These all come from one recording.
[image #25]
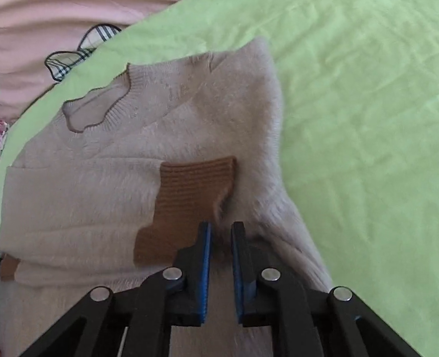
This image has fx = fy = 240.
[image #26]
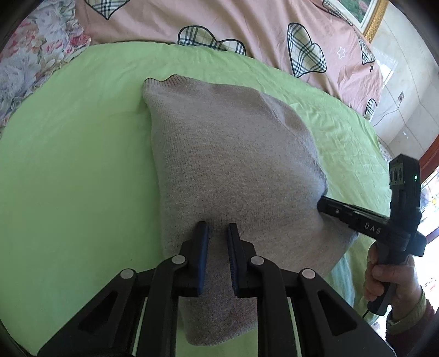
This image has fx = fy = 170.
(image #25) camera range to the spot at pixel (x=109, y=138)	24.4 centimetres
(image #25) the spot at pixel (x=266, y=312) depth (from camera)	6.6 centimetres
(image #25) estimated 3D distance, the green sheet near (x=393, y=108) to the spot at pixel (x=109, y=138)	27.6 centimetres
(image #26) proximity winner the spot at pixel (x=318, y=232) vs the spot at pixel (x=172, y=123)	the spot at pixel (x=172, y=123)
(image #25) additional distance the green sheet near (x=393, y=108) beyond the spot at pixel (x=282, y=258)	2.2 centimetres
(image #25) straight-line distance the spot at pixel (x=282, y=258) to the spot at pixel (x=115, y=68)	35.6 centimetres
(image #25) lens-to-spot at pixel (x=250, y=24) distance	24.1 centimetres
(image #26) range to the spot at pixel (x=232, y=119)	18.0 centimetres
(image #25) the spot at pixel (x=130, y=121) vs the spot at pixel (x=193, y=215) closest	the spot at pixel (x=193, y=215)
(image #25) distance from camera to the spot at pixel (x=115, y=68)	31.8 centimetres
